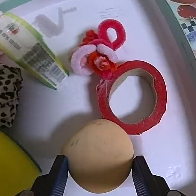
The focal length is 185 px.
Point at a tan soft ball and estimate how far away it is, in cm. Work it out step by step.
Pixel: (99, 154)
Opposite edges: (74, 180), (127, 134)
Span in the image = √((127 - 74)² + (180 - 134)²) = 70 px
Real span ≈ 4.7 cm
Depth = focal length · real span / span in the image = 185 · 4.7 / 70 = 12.4 cm
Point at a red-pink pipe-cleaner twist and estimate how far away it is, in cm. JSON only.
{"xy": [97, 53], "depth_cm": 12.4}
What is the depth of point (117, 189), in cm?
13.9
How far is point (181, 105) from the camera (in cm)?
14.4
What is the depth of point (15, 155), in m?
0.108
